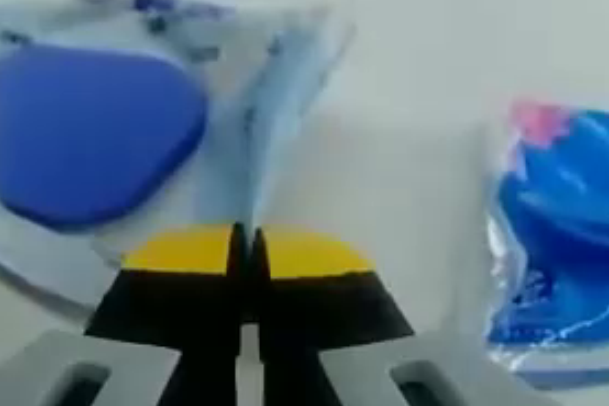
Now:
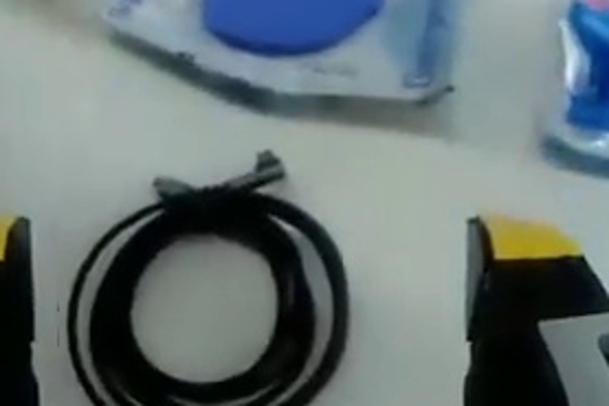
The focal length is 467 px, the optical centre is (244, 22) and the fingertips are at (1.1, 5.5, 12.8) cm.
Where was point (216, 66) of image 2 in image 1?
out of view
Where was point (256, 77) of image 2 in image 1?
[36, 273]
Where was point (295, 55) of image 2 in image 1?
[89, 229]
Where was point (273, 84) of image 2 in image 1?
[58, 285]
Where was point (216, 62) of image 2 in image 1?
out of view
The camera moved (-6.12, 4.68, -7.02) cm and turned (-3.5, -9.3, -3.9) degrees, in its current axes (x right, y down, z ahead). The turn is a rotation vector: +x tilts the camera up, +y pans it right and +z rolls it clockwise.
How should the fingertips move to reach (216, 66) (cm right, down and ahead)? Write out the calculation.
Same point in image 1: out of view, so can't triangulate
Depth ≈ 23.1 cm
Right of the camera = (x − centre x) × depth ÷ focal length = (216 − 244) × 23.1 ÷ 467 = -1.4 cm
Down from the camera = (y − centre y) × depth ÷ focal length = (66 − 22) × 23.1 ÷ 467 = 2.2 cm
Offset = (right, down, depth) − fingertips = (-1.4, 2.2, 23.1) − (1.1, 5.5, 12.8) = (-2.5, -3.3, 10.3) cm
Between the fingers? no
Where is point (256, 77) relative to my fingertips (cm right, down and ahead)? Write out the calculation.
Same point in image 1: (36, 273)
Lens distortion: too large to triangulate
Depth ≈ 22.2 cm
Right of the camera = (x − centre x) × depth ÷ focal length = (256 − 244) × 22.2 ÷ 467 = 0.6 cm
Down from the camera = (y − centre y) × depth ÷ focal length = (77 − 22) × 22.2 ÷ 467 = 2.6 cm
Offset = (right, down, depth) − fingertips = (0.6, 2.6, 22.2) − (1.1, 5.5, 12.8) = (-0.5, -2.9, 9.4) cm
Between the fingers? no
